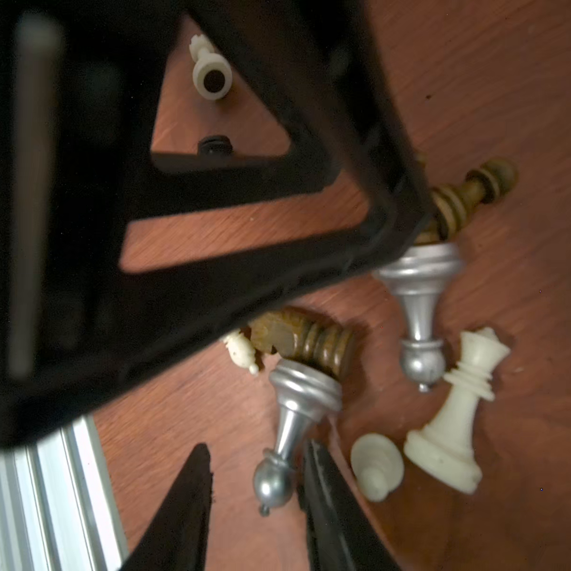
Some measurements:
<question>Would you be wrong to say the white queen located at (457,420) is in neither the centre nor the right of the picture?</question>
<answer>yes</answer>
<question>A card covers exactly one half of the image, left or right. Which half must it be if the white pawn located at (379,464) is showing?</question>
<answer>left</answer>
